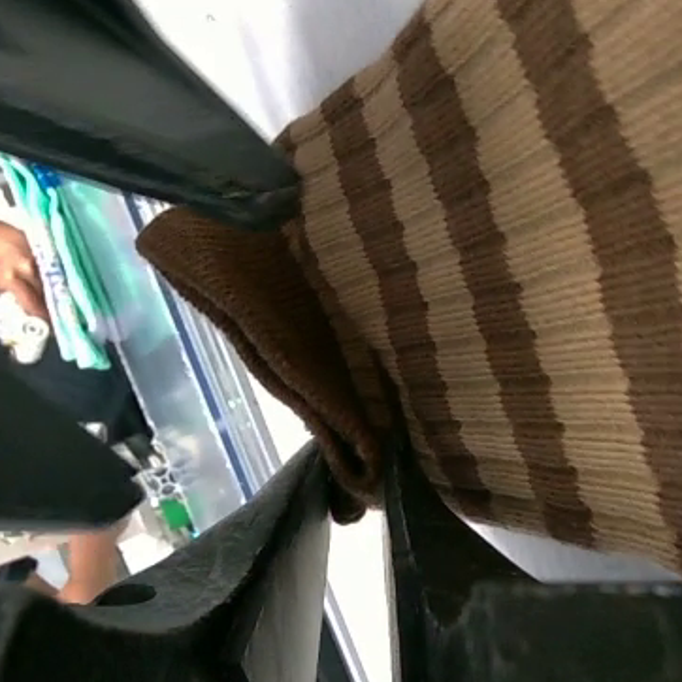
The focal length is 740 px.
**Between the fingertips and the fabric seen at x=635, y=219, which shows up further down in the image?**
The fingertips.

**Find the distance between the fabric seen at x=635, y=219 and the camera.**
About 7.4 centimetres.

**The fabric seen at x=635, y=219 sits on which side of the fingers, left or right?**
Right.

